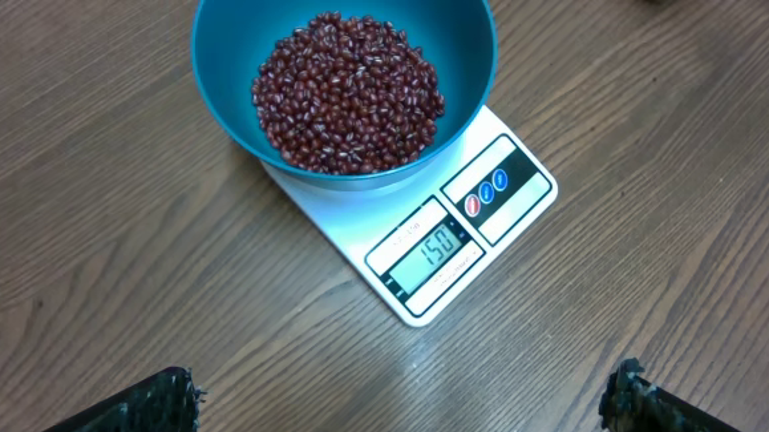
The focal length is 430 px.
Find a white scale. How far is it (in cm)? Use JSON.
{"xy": [421, 231], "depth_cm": 29.7}
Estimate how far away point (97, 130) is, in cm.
31.9
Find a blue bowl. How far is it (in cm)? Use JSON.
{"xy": [241, 25], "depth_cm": 26.5}
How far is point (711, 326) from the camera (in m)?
0.315
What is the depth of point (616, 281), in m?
0.318
